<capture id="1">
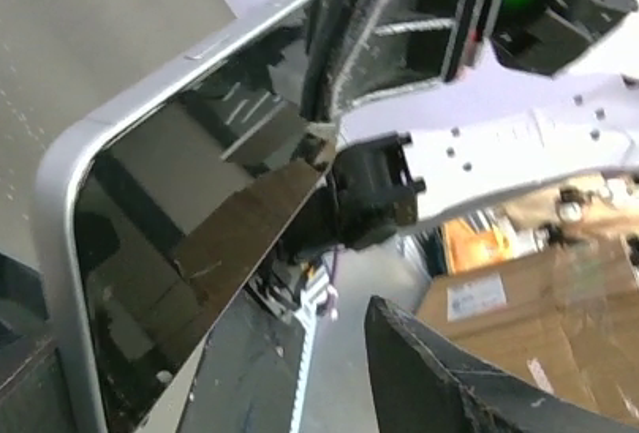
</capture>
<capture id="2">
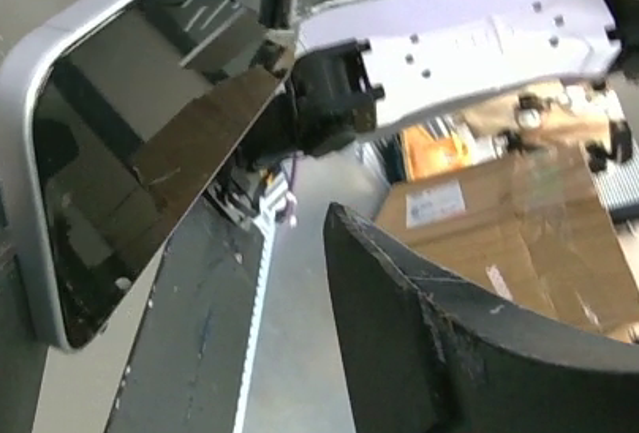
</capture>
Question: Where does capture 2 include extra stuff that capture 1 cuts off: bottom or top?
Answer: bottom

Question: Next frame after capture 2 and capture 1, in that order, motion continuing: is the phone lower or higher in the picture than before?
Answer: lower

